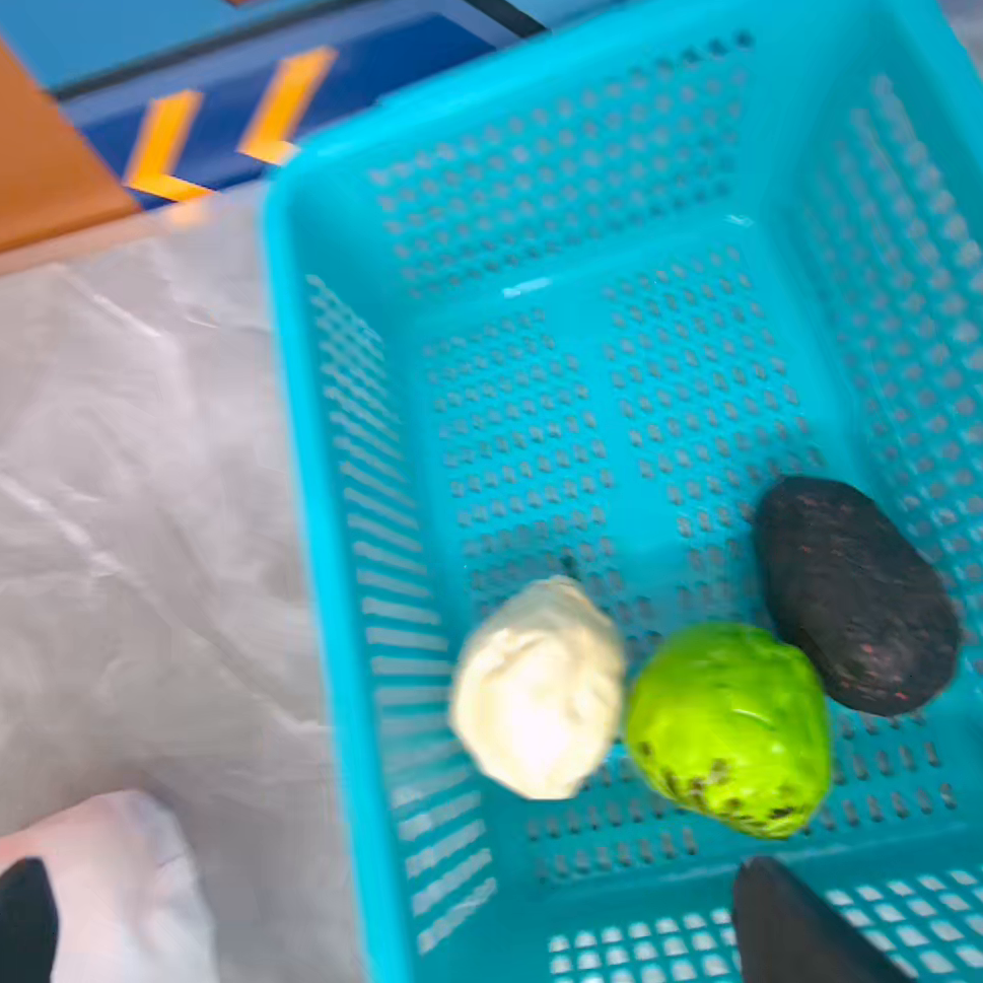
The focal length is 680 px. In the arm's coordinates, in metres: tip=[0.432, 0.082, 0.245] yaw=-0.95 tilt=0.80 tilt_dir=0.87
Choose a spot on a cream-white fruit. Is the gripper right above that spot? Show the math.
Cream-white fruit: at (540, 672)
Going straight down, the gripper lands at: (523, 791)
Offset right in the image ≈ 0.013 m
Offset up in the image ≈ 0.044 m
Image right, in the arm's axes = (cos(yaw), sin(yaw)) = (cos(-0.95), sin(-0.95)) = (0.582, -0.813)
Image up, in the arm's axes = (-sin(yaw), cos(yaw)) = (0.813, 0.582)
Move = offset right × image right + offset up × image up = 0.013 × (0.582, -0.813) + 0.044 × (0.813, 0.582) = (0.043, 0.015) m
Target = tip + move = (0.432, 0.082) + (0.043, 0.015) = (0.475, 0.097) m
Distance to move = √(0.043² + 0.015²) = 0.046 m
Lined up (within 0.02 m)? 0.046 ≥ 0.02, so no
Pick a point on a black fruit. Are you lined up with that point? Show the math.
Black fruit: at (857, 601)
Going straight down, the gripper lands at: (523, 791)
Offset right in the image ≈ 0.127 m
Offset up in the image ≈ 0.066 m
Image right, in the arm's axes = (cos(yaw), sin(yaw)) = (cos(-0.95), sin(-0.95)) = (0.582, -0.813)
Image up, in the arm's axes = (-sin(yaw), cos(yaw)) = (0.813, 0.582)
Move = offset right × image right + offset up × image up = 0.127 × (0.582, -0.813) + 0.066 × (0.813, 0.582) = (0.128, -0.065) m
Target = tip + move = (0.432, 0.082) + (0.128, -0.065) = (0.560, 0.017) m
Distance to move = √(0.128² + (-0.065)²) = 0.144 m
Lined up (within 0.02 m)? 0.144 ≥ 0.02, so no
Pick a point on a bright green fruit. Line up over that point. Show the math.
Bright green fruit: at (729, 748)
Going straight down, the gripper lands at: (523, 791)
Offset right in the image ≈ 0.076 m
Offset up in the image ≈ 0.018 m
Image right, in the arm's axes = (cos(yaw), sin(yaw)) = (cos(-0.95), sin(-0.95)) = (0.582, -0.813)
Image up, in the arm's axes = (-sin(yaw), cos(yaw)) = (0.813, 0.582)
Move = offset right × image right + offset up × image up = 0.076 × (0.582, -0.813) + 0.018 × (0.813, 0.582) = (0.059, -0.051) m
Target = tip + move = (0.432, 0.082) + (0.059, -0.051) = (0.491, 0.031) m
Distance to move = √(0.059² + (-0.051)²) = 0.078 m
Lined up before the move (within 0.02 m)? 0.078 ≥ 0.02, so no
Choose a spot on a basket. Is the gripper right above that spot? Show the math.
Basket: at (689, 258)
Going straight down, the gripper lands at: (523, 791)
Offset right in the image ≈ 0.097 m
Offset up in the image ≈ 0.244 m
Image right, in the arm's axes = (cos(yaw), sin(yaw)) = (cos(-0.95), sin(-0.95)) = (0.582, -0.813)
Image up, in the arm's axes = (-sin(yaw), cos(yaw)) = (0.813, 0.582)
Move = offset right × image right + offset up × image up = 0.097 × (0.582, -0.813) + 0.244 × (0.813, 0.582) = (0.255, 0.063) m
Target = tip + move = (0.432, 0.082) + (0.255, 0.063) = (0.687, 0.145) m
Distance to move = √(0.255² + 0.063²) = 0.263 m
Lined up (within 0.02 m)? 0.263 ≥ 0.02, so no
